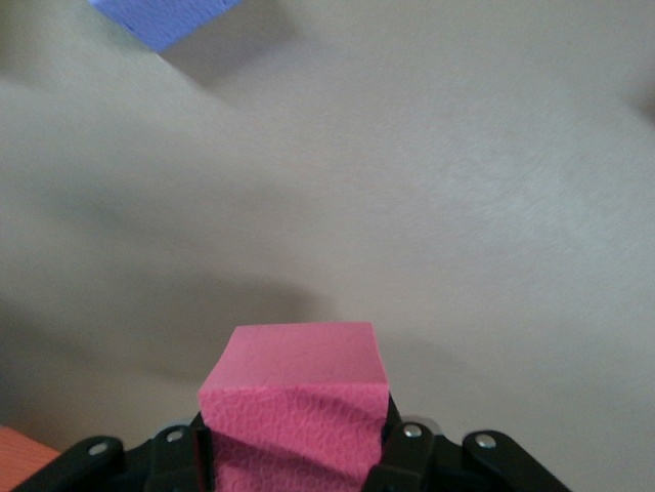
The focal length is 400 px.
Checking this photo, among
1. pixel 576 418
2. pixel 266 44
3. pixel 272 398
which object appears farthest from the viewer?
pixel 576 418

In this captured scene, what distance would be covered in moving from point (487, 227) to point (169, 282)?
0.596 ft

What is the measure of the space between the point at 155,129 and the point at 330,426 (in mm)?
177

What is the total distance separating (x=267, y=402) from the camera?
120mm

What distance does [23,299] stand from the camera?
0.751ft

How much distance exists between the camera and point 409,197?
0.712 ft

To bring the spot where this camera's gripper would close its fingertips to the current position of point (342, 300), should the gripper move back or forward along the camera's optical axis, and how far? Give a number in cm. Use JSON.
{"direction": "forward", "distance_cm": 6.3}

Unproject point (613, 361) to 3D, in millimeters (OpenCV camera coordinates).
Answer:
(165, 66, 229)

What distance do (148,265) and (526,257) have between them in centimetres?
21.3

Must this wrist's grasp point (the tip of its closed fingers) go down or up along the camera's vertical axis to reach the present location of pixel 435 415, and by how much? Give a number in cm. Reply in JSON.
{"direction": "down", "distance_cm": 4.1}

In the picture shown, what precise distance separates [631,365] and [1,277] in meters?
0.37

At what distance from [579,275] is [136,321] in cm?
25.5

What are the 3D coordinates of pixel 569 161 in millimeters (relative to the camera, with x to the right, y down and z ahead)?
(130, -47, 212)

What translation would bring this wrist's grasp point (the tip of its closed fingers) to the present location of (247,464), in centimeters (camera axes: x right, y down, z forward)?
(-1.5, 0.7, -4.2)

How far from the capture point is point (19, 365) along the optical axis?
0.23 meters

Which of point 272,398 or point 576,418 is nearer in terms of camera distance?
point 272,398

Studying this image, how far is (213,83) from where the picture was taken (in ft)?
0.68

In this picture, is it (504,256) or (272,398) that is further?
(504,256)

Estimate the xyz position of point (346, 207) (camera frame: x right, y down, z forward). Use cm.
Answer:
(0.9, -2.2, 21.9)

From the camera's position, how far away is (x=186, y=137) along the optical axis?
0.698ft

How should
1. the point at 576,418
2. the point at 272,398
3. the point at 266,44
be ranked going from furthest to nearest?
the point at 576,418 > the point at 266,44 > the point at 272,398

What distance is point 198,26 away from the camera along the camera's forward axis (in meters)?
0.20

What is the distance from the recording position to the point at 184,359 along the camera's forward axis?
0.23 meters

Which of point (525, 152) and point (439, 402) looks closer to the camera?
point (525, 152)

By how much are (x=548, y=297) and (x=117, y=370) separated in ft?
0.84

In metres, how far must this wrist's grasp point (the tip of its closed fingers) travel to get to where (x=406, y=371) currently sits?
0.09

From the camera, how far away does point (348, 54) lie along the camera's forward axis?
0.677 feet
